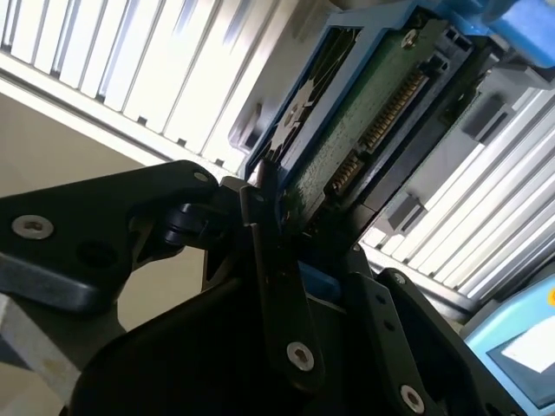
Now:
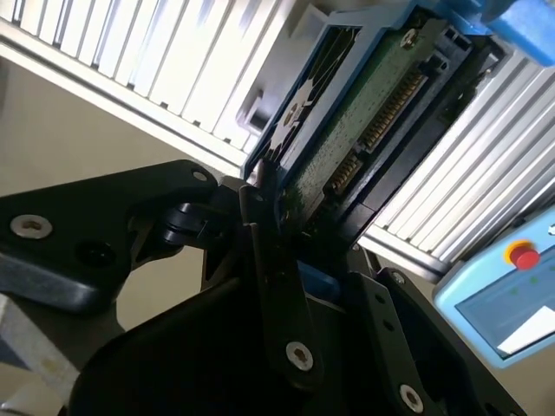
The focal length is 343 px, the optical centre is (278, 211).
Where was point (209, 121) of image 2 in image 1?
[196, 141]
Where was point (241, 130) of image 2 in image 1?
[235, 151]
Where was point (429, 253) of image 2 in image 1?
[456, 290]
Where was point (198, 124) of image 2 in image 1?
[183, 143]
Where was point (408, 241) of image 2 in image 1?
[431, 277]
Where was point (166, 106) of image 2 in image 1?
[144, 121]
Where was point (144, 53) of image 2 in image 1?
[115, 60]
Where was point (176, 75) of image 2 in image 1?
[155, 87]
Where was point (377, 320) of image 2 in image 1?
on the gripper
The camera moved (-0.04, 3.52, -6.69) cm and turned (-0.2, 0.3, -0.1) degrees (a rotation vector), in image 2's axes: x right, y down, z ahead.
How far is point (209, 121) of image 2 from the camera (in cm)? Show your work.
In image 1: (196, 141)
Lens distortion: small
With the camera's turn undone = (196, 141) rotated by (0.2, -0.3, 0.1) degrees = (194, 140)
Parallax in y = 140 - 121 = 19 px
Pixels from centre = 140 - 211 = -71 px
Depth = (focal length * move down - pixels from centre * move ahead) / parallax = (343 * 3.52 - (-71) * (-6.69)) / 19 = (1207.36 - 474.99) / 19 = 732.37 / 19 = 38.5 cm
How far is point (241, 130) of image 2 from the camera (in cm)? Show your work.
In image 1: (235, 151)
Lens distortion: small
With the camera's turn undone = (235, 151) rotated by (0.2, -0.3, 0.1) degrees = (233, 150)
Parallax in y = 150 - 130 = 20 px
Pixels from centre = 150 - 211 = -61 px
Depth = (focal length * move down - pixels from centre * move ahead) / parallax = (343 * 3.52 - (-61) * (-6.69)) / 20 = (1207.36 - 408.09) / 20 = 799.27 / 20 = 40.0 cm
